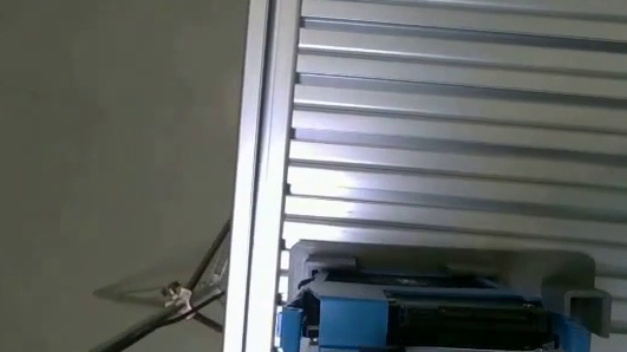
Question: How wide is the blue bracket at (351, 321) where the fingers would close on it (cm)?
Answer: 2.6

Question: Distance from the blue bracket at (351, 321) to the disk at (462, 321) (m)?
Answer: 0.044

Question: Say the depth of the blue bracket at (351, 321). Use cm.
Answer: 17.5

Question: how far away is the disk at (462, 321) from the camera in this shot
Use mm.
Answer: 180

